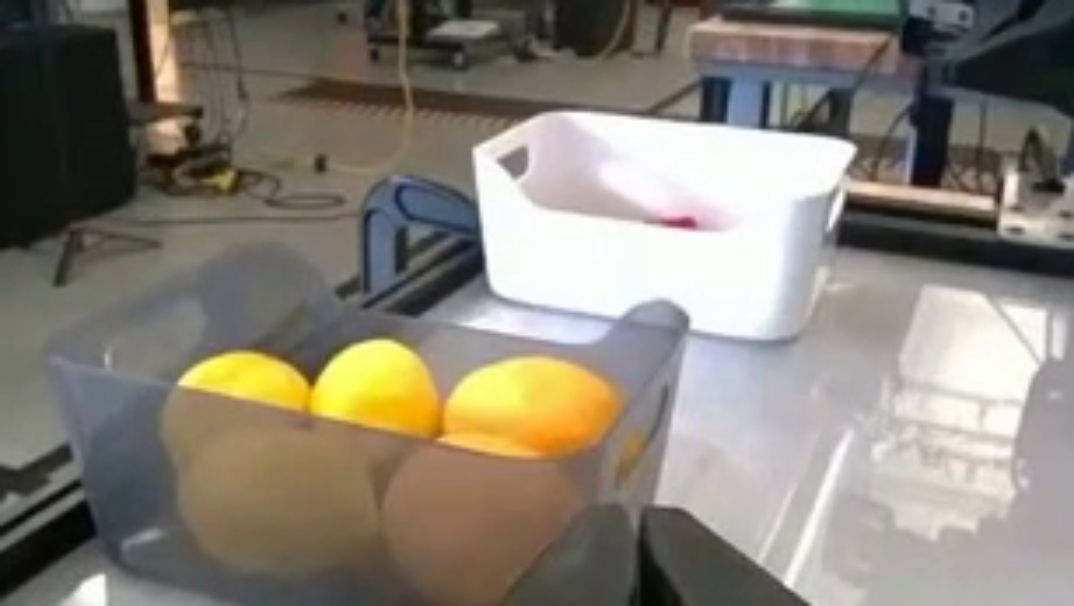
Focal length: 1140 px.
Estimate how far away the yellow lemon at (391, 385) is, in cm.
43.5
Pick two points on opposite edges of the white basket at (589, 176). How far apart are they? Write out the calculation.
Actual size ≈ 18.3 cm
Opposite edges: (481, 204), (829, 243)
Apparent size = √((829 − 481)² + (243 − 204)²) = 350 px
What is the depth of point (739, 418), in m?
0.51
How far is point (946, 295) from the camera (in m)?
0.66
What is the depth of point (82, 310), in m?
2.91
